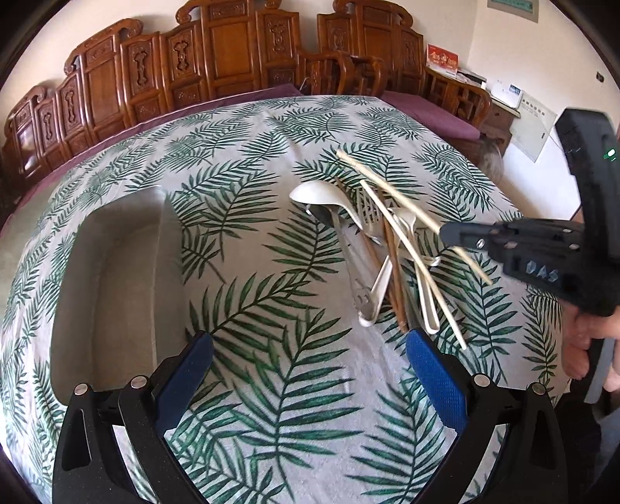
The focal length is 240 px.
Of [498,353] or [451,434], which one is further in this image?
[498,353]

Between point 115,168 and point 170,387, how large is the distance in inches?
19.49

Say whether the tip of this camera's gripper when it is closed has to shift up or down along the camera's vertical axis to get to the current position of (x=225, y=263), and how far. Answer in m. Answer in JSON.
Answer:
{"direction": "up", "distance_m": 0.036}

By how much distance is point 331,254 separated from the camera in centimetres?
22.2

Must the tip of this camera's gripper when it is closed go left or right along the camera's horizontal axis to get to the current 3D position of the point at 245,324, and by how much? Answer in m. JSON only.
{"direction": "left", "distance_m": 0.050}

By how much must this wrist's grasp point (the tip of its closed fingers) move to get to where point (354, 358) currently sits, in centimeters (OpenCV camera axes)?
(3.4, 3.6, 3.6)

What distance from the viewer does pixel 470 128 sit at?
0.803m

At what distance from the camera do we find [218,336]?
0.566ft

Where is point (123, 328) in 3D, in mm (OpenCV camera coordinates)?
(-174, 60, 166)

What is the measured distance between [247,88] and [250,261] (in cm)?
114.5

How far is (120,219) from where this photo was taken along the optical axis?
204 millimetres

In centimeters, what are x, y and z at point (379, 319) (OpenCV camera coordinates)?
(5.7, 4.6, 18.6)

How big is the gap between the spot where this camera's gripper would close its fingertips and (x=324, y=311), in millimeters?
60

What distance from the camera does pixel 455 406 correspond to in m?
0.061

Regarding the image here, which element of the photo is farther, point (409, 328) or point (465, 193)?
point (465, 193)

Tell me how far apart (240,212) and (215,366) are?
16.4 centimetres

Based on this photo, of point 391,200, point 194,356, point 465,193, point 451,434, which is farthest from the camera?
point 465,193

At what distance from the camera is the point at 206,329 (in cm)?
17.5

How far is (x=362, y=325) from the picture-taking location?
0.599ft

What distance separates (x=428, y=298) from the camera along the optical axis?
0.624ft

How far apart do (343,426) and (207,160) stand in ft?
1.237

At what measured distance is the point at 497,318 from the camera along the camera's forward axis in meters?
0.184

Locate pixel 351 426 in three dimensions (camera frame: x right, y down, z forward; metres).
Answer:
(0.029, 0.113, 0.137)

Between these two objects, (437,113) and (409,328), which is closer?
(409,328)

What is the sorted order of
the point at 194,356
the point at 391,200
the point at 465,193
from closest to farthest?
the point at 194,356, the point at 391,200, the point at 465,193

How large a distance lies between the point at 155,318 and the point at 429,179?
37.4cm

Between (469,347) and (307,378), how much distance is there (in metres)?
0.146
